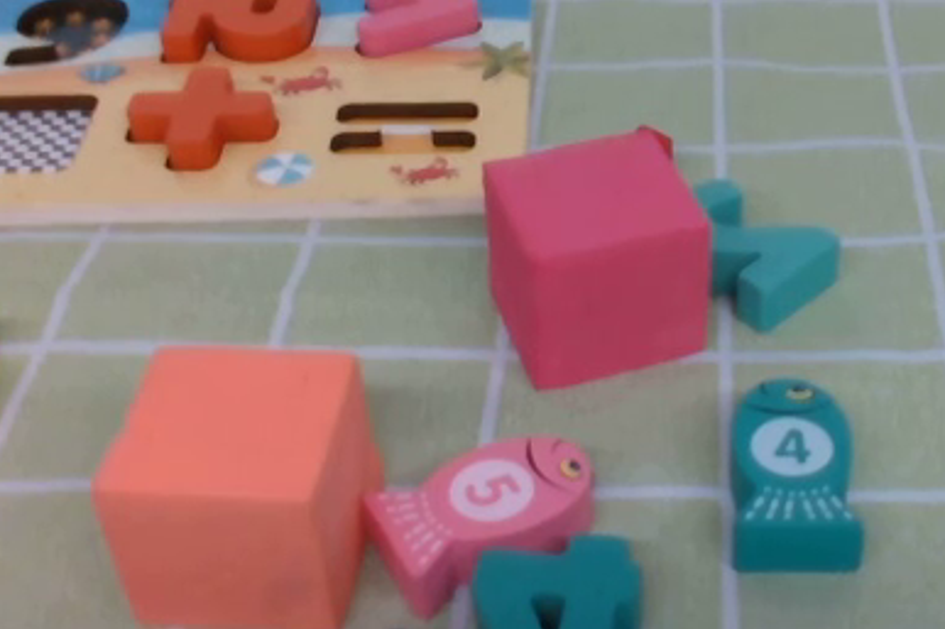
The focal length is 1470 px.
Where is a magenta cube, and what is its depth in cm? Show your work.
Pixel: (598, 228)
Opposite edges: (575, 146), (625, 370)
Apparent span = √((625 − 575)² + (370 − 146)²) = 230 px
True span ≈ 4.8 cm
Depth = focal length × true span / apparent span = 1470 × 4.8 / 230 = 30.7 cm
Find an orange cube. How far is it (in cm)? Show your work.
Pixel: (241, 466)
Opposite edges: (94, 484), (363, 494)
Apparent span = √((363 − 94)² + (494 − 484)²) = 269 px
True span ≈ 4.4 cm
Depth = focal length × true span / apparent span = 1470 × 4.4 / 269 = 24.0 cm
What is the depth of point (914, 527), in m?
0.280
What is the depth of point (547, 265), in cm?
28.3
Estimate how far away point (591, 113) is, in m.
0.389
